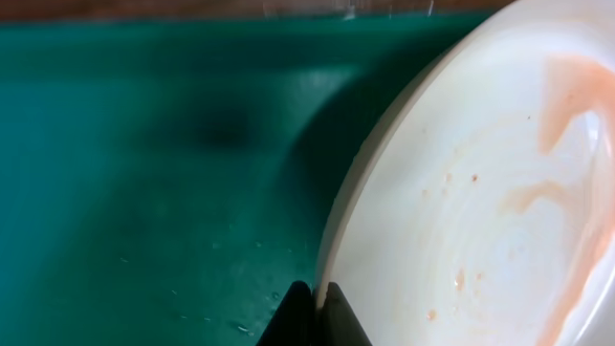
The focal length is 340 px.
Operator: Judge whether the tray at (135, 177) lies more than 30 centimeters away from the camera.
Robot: No
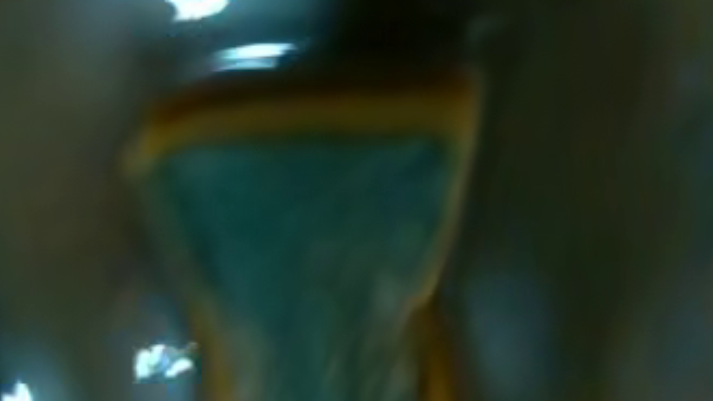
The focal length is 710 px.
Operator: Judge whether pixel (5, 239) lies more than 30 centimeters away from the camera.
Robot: No
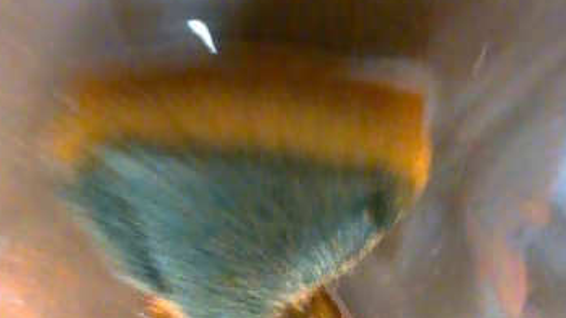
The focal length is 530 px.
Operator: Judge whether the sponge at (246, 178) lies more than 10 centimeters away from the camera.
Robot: No
